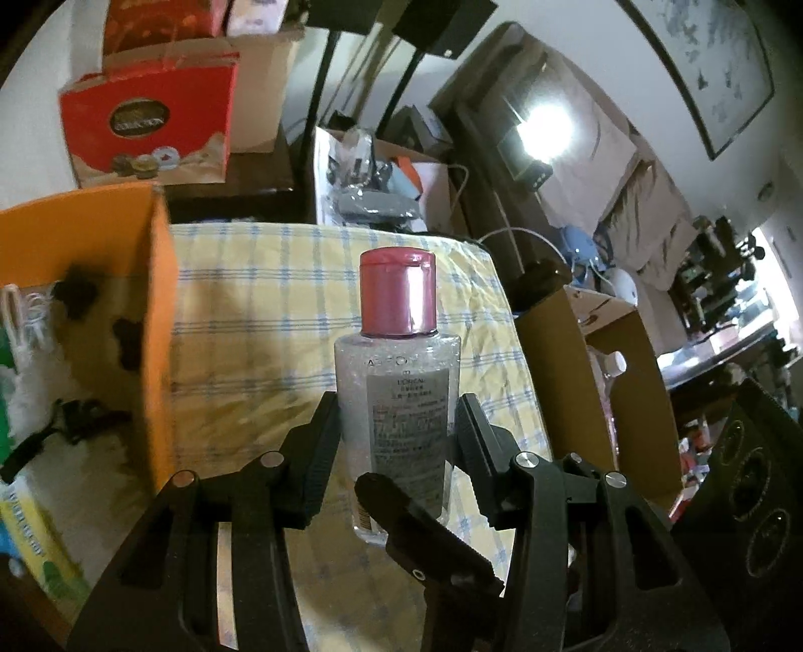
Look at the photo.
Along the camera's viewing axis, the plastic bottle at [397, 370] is 9.8 centimeters out.
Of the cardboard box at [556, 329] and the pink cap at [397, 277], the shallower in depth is the pink cap.
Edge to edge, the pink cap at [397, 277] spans 2.7 centimeters.
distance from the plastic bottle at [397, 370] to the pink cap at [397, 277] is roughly 3.1 centimeters
